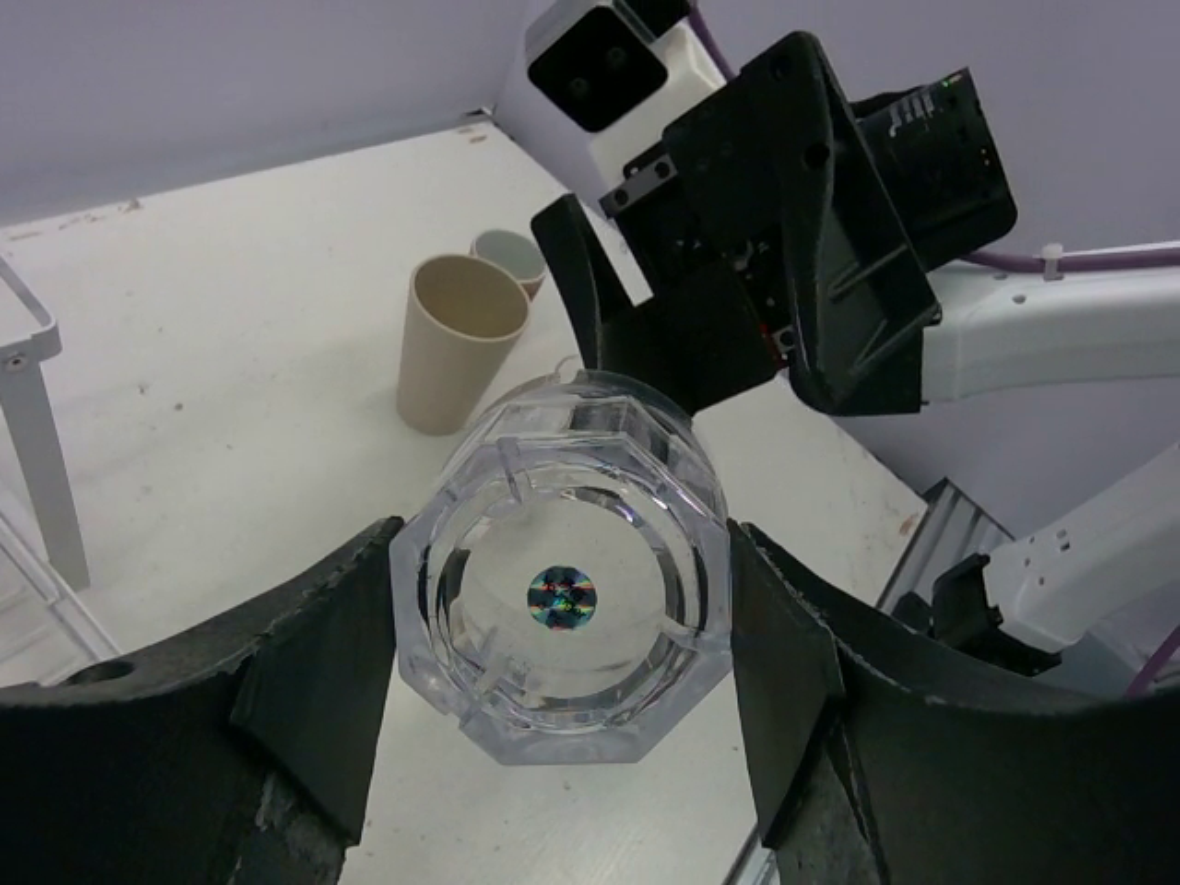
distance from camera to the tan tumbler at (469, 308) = 54.8 cm.
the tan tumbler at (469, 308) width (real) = 7.3 cm.
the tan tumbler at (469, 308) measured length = 13.5 cm.
